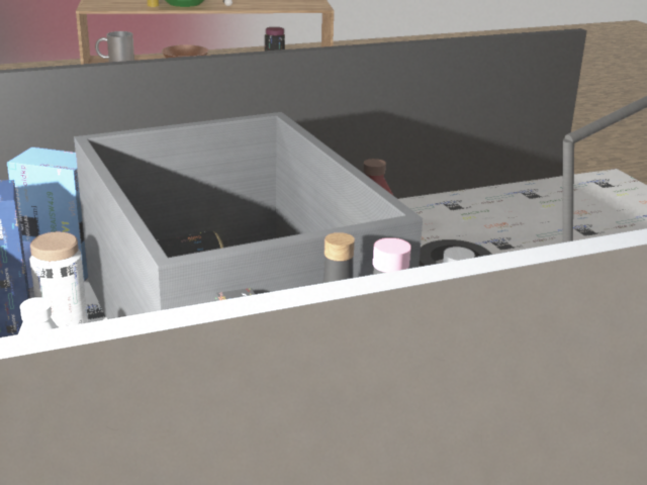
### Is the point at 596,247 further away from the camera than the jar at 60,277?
nope

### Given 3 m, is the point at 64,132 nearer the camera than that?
yep

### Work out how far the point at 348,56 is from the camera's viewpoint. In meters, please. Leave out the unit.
1.62

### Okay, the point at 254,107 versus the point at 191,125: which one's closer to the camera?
point at 191,125

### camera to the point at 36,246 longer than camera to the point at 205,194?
nope

